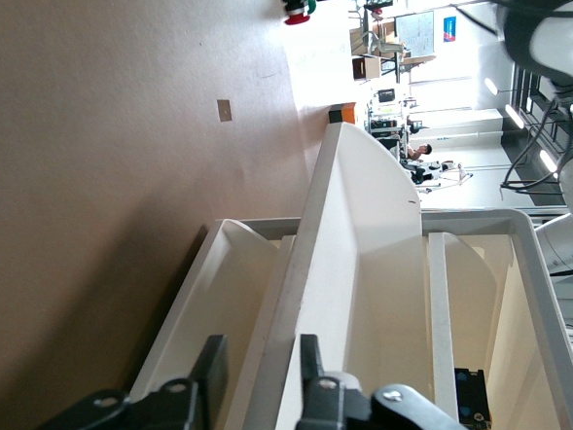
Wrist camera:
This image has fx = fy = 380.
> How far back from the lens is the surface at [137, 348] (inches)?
11.2 in
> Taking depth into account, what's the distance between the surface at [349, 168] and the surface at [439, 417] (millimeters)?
195 mm
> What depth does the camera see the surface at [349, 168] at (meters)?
0.273 m
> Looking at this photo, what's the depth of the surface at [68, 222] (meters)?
0.231 m
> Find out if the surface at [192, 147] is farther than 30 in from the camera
nope
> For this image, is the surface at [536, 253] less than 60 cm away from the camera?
yep
